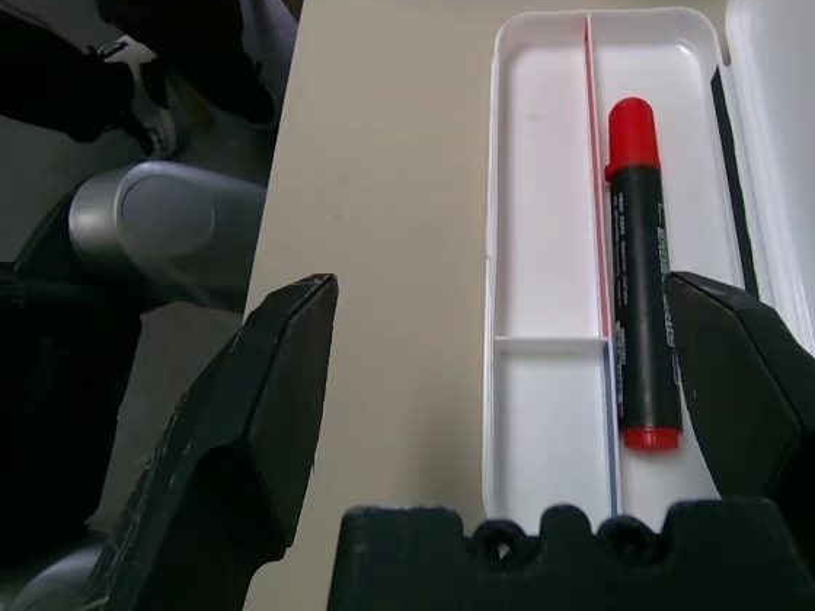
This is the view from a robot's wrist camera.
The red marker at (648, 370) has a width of 16 millimeters.
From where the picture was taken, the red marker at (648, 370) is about 164 millimeters away.
